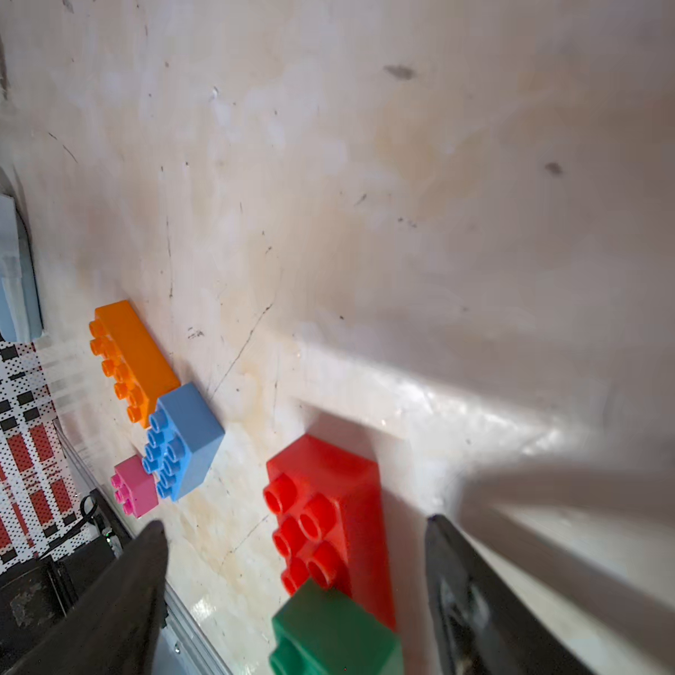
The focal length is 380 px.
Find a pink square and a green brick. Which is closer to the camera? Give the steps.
Pink square: pixel (135, 486), depth ≈ 29.7 cm
Green brick: pixel (330, 636), depth ≈ 10.3 cm
Depths: 10.3 < 29.7
Closer to the camera: green brick
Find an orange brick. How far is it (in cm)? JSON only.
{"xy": [135, 361], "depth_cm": 20.6}
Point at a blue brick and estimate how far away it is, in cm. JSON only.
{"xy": [184, 427], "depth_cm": 18.1}
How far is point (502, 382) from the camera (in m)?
0.083
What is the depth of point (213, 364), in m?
0.175
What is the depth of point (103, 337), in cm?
21.9
